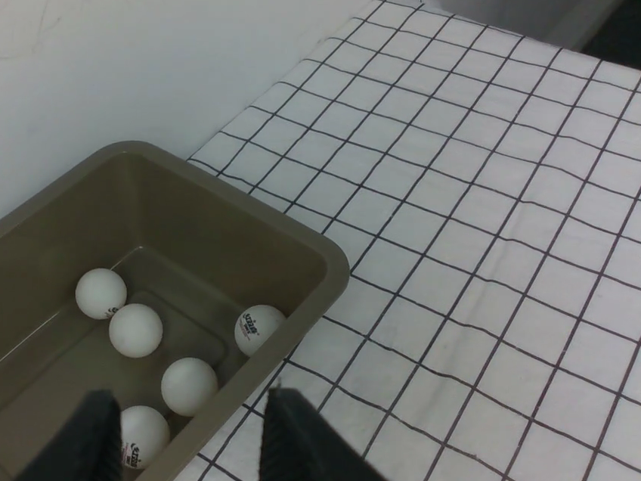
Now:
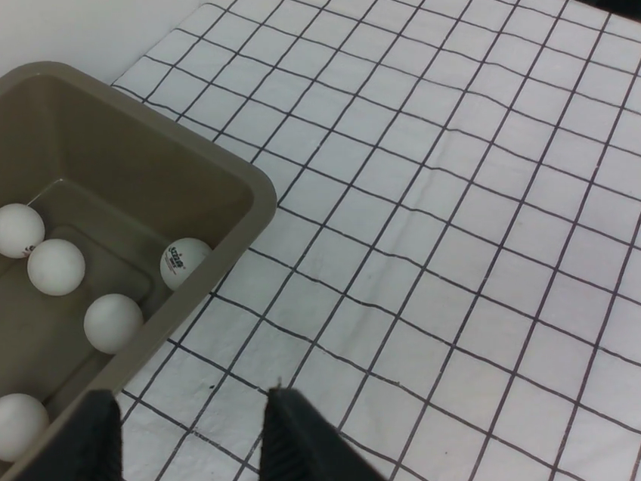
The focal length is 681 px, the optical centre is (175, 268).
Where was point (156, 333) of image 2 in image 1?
[232, 397]
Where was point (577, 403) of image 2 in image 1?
out of view
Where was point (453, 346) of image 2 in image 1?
[532, 419]
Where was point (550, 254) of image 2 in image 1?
[633, 328]
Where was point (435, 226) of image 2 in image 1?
[510, 297]
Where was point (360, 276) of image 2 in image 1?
[434, 346]
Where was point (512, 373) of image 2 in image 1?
[595, 449]
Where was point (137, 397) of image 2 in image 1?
[211, 460]
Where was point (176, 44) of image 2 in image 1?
[250, 120]
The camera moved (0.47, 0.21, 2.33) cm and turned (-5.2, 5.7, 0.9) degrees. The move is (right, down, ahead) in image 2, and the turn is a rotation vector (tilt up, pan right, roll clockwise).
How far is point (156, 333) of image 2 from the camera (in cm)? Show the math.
Match in image 1: (232, 397)
Lens distortion: small
Corrected for the turn = (232, 397) rotated by (5.2, -5.7, -0.9) degrees = (165, 333)
Shift in x = 165 - 156 = 9 px, too small to triangulate
Depth by eye ≈ 37.2 cm
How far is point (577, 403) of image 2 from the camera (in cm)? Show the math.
Match in image 1: out of view, so can't triangulate
Depth by eye ≈ 43.3 cm
